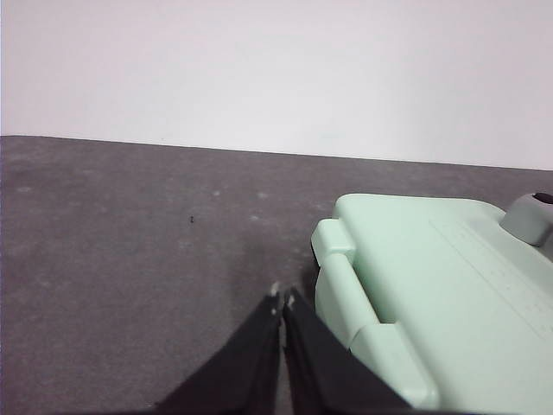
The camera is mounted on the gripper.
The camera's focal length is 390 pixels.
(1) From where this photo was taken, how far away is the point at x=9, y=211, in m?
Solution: Somewhere near 0.440 meters.
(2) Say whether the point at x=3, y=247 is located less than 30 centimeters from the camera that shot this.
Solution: no
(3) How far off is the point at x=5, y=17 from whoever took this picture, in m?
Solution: Roughly 0.587 meters.
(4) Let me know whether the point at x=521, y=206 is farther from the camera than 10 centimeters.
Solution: yes
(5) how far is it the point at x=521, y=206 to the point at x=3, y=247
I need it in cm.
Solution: Just about 46.3 centimeters.
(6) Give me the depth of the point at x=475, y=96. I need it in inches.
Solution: Around 29.5 inches.
